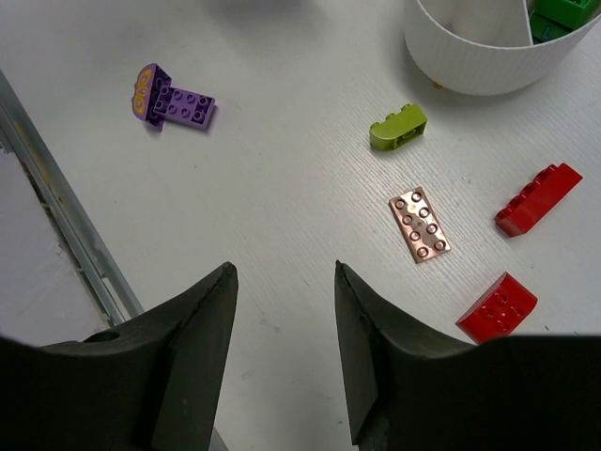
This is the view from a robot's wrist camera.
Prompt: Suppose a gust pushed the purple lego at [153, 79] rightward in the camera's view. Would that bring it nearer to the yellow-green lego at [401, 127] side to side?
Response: yes

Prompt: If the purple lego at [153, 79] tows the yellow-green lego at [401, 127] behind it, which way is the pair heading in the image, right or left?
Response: left

